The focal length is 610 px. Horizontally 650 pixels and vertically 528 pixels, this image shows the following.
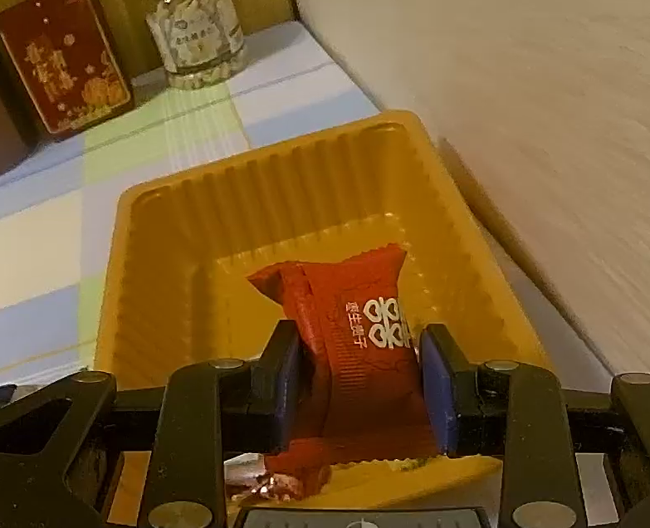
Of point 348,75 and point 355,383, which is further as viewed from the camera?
point 348,75

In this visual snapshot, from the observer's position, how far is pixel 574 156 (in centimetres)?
26.6

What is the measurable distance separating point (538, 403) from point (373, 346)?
2.08 inches

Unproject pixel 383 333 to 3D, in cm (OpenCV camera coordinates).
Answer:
(1.3, 1.5, 13.5)

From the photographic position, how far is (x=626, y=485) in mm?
75

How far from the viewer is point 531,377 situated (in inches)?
3.62

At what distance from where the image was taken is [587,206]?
0.271 meters

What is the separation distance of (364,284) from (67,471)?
8.9 centimetres

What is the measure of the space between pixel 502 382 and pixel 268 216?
1.127ft

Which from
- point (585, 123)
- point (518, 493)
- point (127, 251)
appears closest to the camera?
point (518, 493)

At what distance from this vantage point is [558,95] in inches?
10.12

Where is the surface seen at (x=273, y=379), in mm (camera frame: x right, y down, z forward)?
(-9, 19, 102)

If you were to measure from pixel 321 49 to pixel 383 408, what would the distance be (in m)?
0.604

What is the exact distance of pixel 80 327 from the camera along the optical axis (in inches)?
16.99

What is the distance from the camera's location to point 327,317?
0.137m

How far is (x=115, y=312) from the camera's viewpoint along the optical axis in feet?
1.099

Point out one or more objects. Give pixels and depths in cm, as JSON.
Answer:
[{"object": "red snack pack", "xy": [363, 322], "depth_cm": 13.6}]

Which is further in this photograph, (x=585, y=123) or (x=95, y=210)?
(x=95, y=210)
